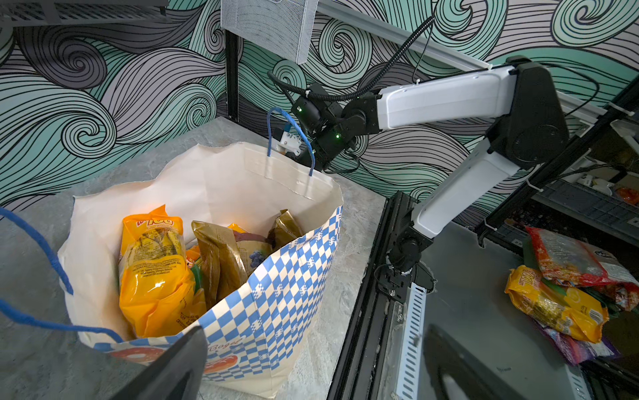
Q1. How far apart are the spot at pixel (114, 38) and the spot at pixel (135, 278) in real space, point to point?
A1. Straight-line distance, the spot at pixel (114, 38) to the spot at pixel (135, 278): 573 mm.

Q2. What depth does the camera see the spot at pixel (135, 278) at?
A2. Relative to the camera, the spot at pixel (135, 278) sits at a depth of 238 mm.

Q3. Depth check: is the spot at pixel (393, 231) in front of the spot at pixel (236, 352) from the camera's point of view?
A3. No.

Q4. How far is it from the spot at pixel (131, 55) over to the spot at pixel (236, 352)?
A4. The 3D distance between the spot at pixel (131, 55) and the spot at pixel (236, 352) comes to 696 mm.

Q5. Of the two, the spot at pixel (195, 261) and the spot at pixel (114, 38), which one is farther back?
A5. Of the spot at pixel (195, 261) and the spot at pixel (114, 38), the camera is farther from the spot at pixel (114, 38).

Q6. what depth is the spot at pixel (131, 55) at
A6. Looking through the camera, the spot at pixel (131, 55) is about 555 mm away.

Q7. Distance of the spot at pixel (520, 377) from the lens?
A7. From where the picture was taken, the spot at pixel (520, 377) is about 473 mm away.

